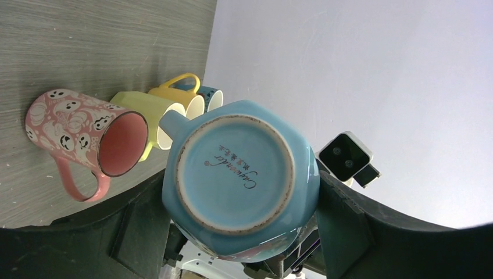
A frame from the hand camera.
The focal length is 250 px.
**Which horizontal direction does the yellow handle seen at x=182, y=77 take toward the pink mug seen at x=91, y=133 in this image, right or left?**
left

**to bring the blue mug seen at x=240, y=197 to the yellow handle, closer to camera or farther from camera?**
farther

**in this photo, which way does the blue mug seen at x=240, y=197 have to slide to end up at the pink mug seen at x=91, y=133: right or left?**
left

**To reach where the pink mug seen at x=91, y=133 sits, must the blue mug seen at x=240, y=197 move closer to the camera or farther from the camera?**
farther

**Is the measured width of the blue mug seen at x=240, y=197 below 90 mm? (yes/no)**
Yes.

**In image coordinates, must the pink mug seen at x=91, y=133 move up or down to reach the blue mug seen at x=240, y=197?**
down

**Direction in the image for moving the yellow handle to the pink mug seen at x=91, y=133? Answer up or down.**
down

